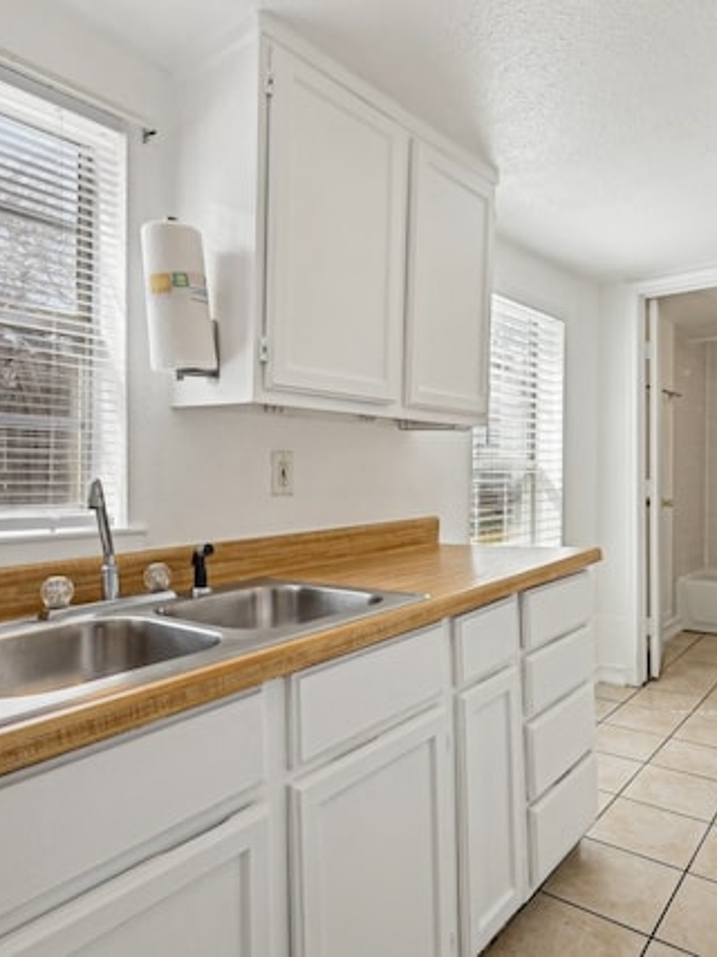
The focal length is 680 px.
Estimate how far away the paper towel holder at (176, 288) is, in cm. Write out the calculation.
Edges: (170, 217), (185, 377)
True span ≈ 36.1 cm
Span in pixels = √((185 − 170)² + (377 − 217)²) = 161 px
Distance = focal length × true span / span in pixels = 680 × 36.1 / 161 = 152.5 cm
